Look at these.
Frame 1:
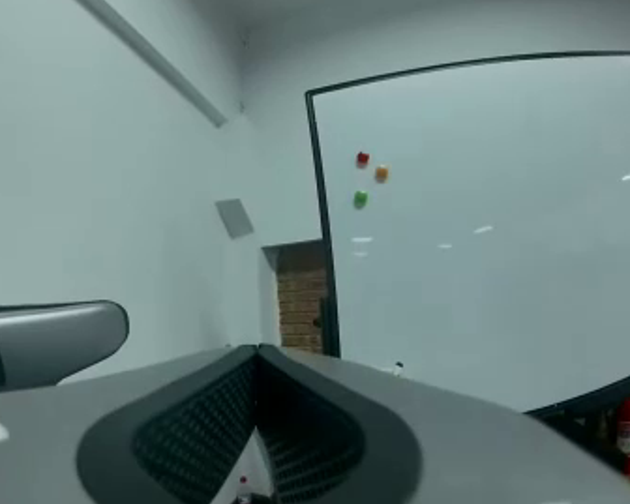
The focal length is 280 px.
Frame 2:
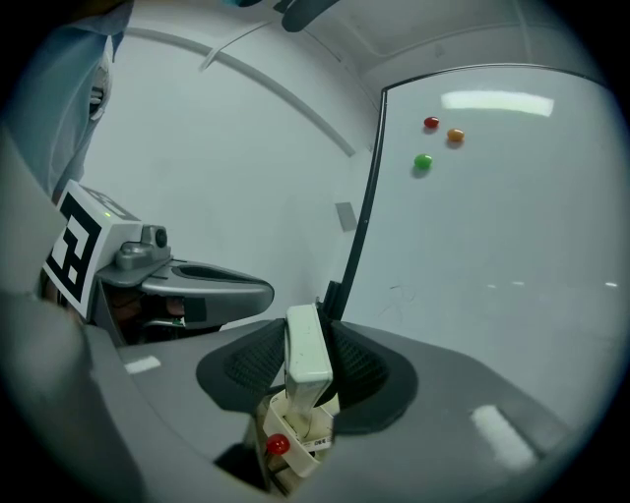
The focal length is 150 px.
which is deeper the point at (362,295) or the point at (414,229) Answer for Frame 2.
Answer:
the point at (362,295)
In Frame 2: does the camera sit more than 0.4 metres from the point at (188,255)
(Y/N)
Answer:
Y
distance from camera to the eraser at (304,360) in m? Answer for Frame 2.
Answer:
0.081 metres
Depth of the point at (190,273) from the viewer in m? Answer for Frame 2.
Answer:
0.116 metres
